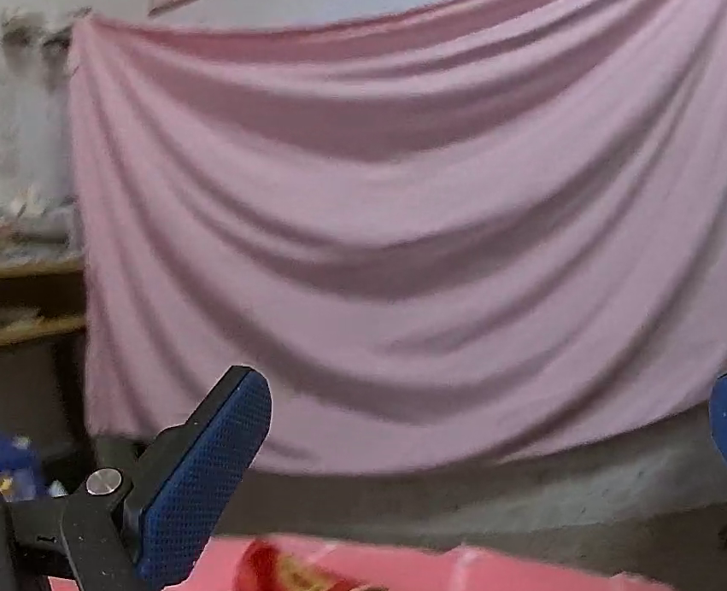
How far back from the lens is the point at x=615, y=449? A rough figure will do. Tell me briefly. 998 millimetres from the camera.
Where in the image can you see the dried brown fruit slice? I can't spot any dried brown fruit slice.
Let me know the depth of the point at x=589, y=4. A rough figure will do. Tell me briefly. 849 millimetres from the camera.
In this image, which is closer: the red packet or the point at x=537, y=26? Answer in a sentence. The red packet is closer to the camera.
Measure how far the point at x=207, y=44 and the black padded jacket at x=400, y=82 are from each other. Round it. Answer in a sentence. I'd need a view that shows the black padded jacket, and this one doesn't.
